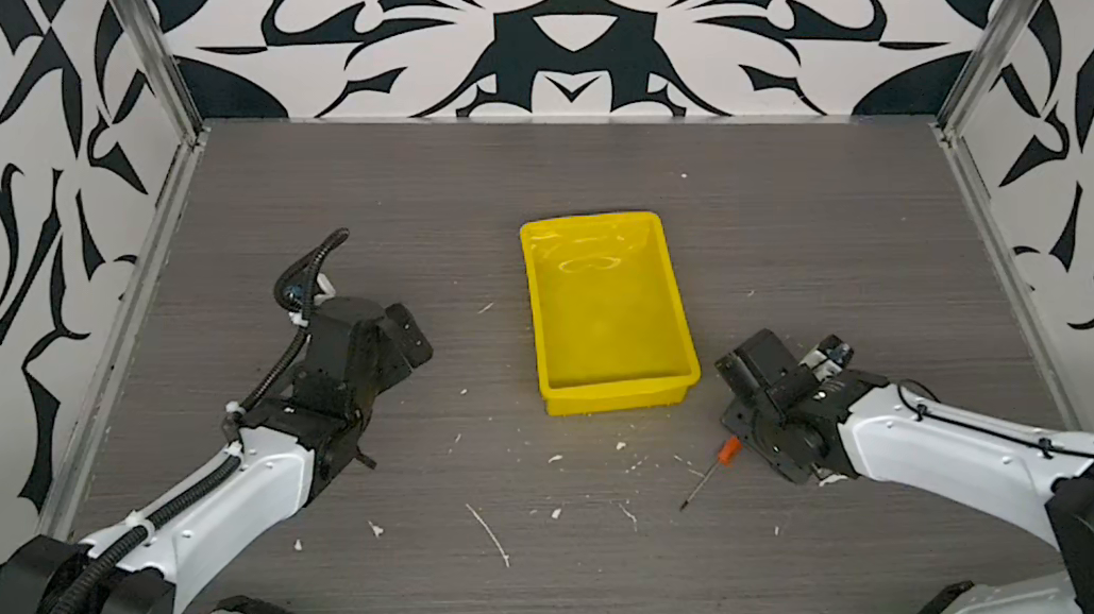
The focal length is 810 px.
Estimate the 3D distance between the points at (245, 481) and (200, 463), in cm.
3.7
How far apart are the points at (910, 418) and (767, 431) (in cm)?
17.0
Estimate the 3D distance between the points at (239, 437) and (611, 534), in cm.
43.0
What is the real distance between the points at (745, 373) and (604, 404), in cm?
22.8
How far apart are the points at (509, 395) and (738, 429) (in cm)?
26.8
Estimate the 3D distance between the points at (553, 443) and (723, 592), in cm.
23.2
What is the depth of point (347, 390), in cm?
68.0
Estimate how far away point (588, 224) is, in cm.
102.6
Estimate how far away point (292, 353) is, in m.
0.693
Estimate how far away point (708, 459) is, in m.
0.897
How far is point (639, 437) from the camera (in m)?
0.919
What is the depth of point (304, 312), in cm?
68.7
